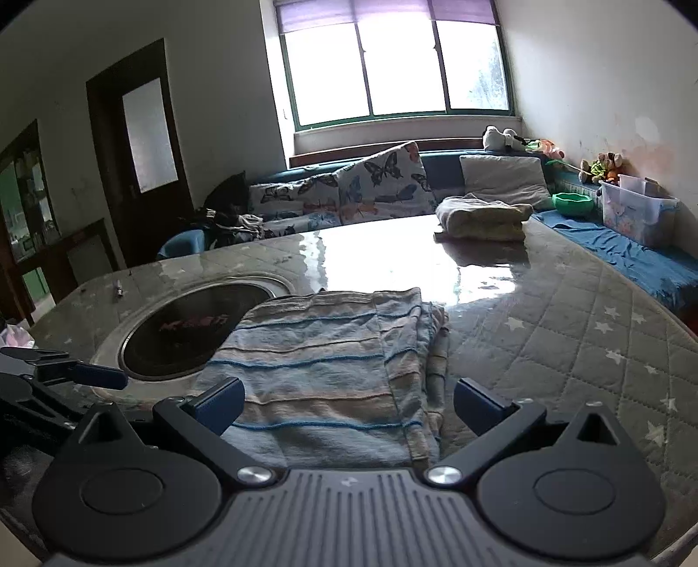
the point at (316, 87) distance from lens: 8.0 feet
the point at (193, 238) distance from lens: 5.0 feet
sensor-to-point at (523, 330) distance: 0.9 feet
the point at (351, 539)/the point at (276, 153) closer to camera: the point at (351, 539)
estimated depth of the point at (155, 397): 0.9 feet
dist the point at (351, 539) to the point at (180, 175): 8.6 feet
